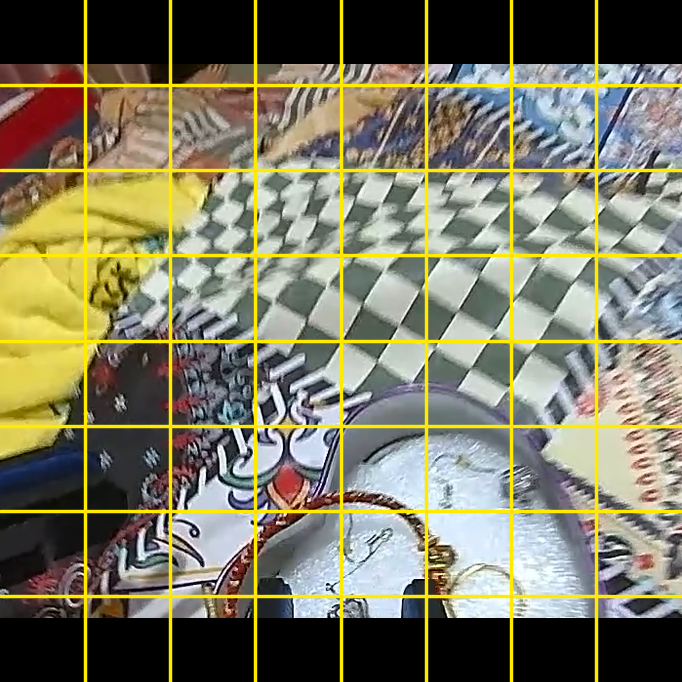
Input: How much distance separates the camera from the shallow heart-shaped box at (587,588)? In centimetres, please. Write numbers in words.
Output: Thirteen centimetres.
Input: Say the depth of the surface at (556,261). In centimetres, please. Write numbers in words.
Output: Twenty centimetres.
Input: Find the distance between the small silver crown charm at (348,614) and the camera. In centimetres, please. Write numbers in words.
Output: Fourteen centimetres.
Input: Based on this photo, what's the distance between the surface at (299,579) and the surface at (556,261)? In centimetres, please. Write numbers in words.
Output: Thirteen centimetres.
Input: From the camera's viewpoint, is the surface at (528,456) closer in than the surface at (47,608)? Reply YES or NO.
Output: YES.
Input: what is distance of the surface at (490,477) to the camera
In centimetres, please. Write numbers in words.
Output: Sixteen centimetres.
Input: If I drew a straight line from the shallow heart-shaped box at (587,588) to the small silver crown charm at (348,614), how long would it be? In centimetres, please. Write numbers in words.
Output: Six centimetres.
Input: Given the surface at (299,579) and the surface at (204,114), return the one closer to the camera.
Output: The surface at (299,579).
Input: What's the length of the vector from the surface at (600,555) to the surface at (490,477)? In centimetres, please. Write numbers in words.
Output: Four centimetres.
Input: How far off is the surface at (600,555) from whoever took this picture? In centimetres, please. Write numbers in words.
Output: Fifteen centimetres.
